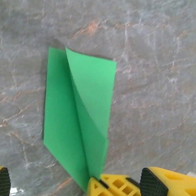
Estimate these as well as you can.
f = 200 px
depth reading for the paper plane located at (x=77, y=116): 22.4 cm
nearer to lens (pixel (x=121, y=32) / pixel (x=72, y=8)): pixel (x=72, y=8)
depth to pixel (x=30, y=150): 18.6 cm
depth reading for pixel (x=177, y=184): 7.4 cm
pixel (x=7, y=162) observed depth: 17.1 cm
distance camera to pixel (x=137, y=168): 31.7 cm
